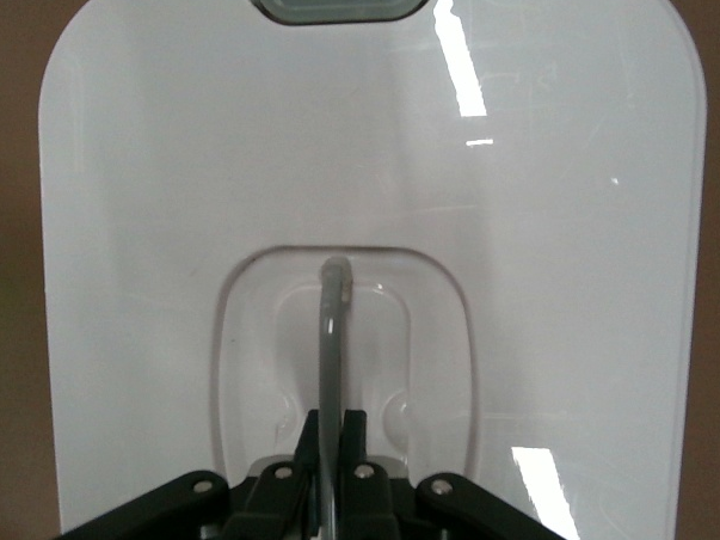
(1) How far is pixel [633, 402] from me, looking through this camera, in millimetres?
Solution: approximately 152 mm
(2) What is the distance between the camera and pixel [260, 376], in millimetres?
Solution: approximately 167 mm
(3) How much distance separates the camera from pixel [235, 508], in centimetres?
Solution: approximately 10.9 cm
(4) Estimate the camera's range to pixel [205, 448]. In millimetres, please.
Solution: approximately 171 mm
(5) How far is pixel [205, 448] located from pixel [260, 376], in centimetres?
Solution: approximately 3.6 cm
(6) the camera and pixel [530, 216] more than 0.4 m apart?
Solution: no
